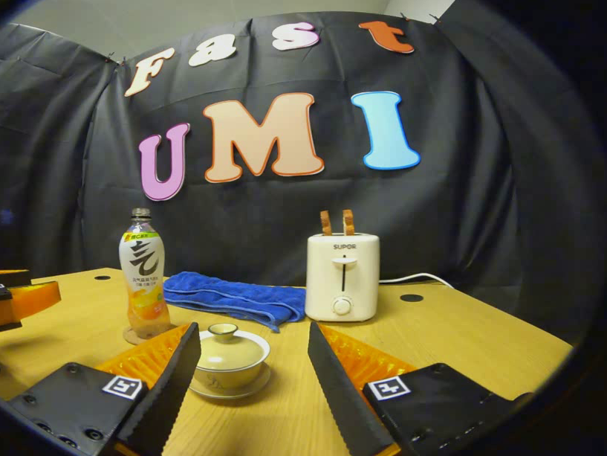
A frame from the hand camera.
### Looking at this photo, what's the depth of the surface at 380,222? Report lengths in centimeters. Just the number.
67.1

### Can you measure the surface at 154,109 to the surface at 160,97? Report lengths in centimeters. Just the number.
7.3

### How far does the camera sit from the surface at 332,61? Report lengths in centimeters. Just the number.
70.1

